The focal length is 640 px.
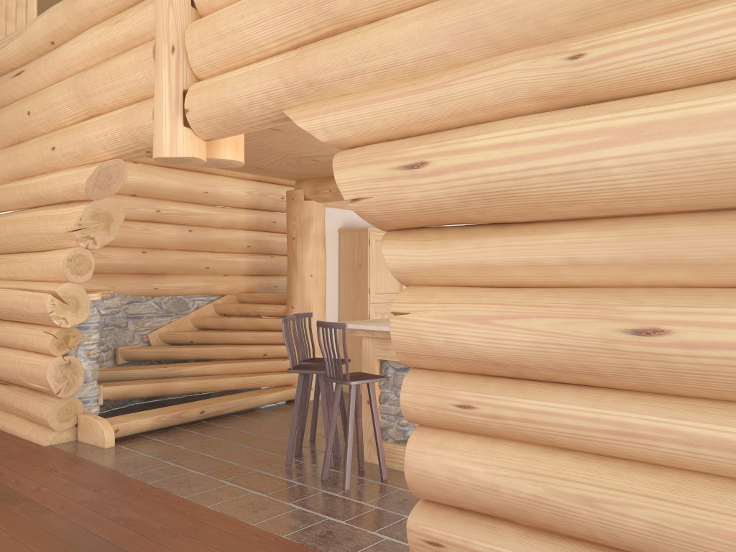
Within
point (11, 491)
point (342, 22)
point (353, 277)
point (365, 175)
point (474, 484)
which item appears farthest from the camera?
point (353, 277)

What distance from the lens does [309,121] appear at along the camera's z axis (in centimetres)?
397

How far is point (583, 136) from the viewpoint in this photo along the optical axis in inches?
108

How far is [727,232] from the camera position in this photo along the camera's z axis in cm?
252

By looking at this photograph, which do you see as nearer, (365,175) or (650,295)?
(650,295)

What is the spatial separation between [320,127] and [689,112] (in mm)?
2130

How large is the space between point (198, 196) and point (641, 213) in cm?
723

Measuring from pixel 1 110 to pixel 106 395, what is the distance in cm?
348

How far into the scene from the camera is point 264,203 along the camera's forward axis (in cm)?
993

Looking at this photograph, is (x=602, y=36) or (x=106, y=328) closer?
(x=602, y=36)

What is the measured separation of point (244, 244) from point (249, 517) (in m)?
5.74

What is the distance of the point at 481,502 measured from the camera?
3.12 meters

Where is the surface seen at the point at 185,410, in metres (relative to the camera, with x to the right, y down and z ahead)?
(-2.03, 1.50, 7.11)

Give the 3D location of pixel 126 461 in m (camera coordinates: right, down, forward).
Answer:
(-2.20, 1.69, 5.81)

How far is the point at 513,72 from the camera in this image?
3.06 meters

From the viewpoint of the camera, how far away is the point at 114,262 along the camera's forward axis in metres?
8.09

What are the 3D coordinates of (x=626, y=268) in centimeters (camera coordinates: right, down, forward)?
(113, -3, 279)

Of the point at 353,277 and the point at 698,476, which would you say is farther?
the point at 353,277

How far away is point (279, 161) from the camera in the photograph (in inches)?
292

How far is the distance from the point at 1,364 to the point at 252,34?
5.01 metres

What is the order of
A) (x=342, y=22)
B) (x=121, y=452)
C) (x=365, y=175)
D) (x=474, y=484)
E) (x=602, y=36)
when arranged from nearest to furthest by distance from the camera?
(x=602, y=36), (x=474, y=484), (x=365, y=175), (x=342, y=22), (x=121, y=452)

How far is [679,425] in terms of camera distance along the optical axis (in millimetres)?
2539

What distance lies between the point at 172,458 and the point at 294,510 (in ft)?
5.99
